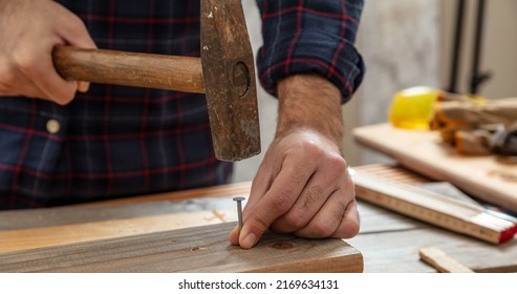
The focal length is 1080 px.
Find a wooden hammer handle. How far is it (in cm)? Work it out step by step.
Position in the image: (129, 68)
Opposite edges: (54, 60), (201, 77)
Apparent span = √((201 − 54)² + (77 − 60)²) = 148 px
Actual span ≈ 13.7 cm
Distance = focal length × actual span / apparent span = 1080 × 13.7 / 148 = 100.0 cm
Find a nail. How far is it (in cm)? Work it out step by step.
Position in the image: (239, 210)
Opposite edges: (239, 197), (239, 234)
Apparent span = 234 − 197 = 37 px
Actual span ≈ 3.2 cm
Distance = focal length × actual span / apparent span = 1080 × 3.2 / 37 = 93.4 cm
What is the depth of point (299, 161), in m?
0.979
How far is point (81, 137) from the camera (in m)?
1.238
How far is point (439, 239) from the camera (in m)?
1.128
